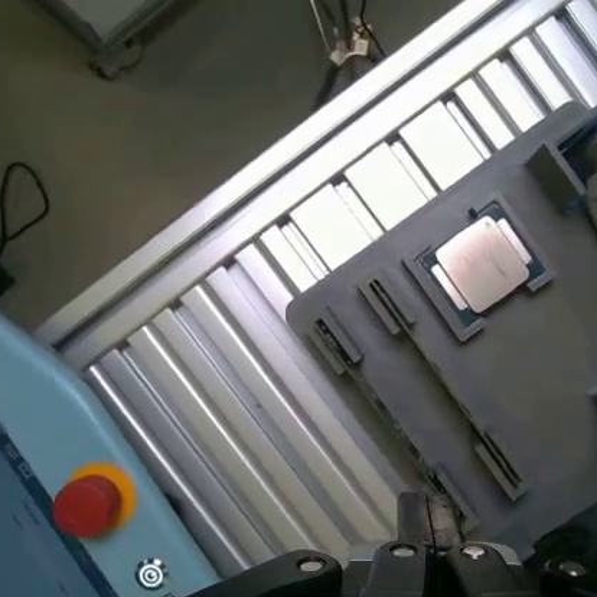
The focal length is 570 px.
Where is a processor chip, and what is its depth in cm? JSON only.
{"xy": [485, 263], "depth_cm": 30.9}
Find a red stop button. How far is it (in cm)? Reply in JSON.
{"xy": [87, 503], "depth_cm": 27.7}
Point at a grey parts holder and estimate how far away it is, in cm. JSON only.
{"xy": [482, 395], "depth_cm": 32.7}
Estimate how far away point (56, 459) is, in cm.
29.6
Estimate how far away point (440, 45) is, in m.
0.32
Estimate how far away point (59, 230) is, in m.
1.18
